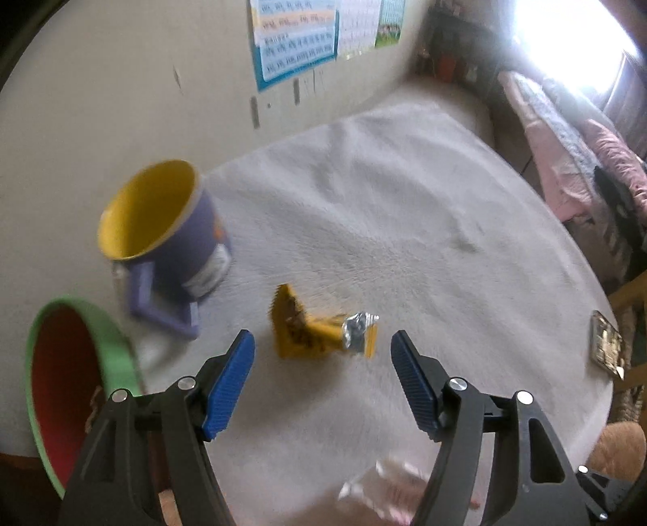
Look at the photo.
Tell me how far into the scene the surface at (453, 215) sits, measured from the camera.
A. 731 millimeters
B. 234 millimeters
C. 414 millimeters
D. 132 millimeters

B

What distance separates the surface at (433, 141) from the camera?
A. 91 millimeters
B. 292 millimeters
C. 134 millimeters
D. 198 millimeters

B

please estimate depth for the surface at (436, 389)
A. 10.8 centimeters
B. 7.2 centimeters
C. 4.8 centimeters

B

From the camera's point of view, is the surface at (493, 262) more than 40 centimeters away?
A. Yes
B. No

B

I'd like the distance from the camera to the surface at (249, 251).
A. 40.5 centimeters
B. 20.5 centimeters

B

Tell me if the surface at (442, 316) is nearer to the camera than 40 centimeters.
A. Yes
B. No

A

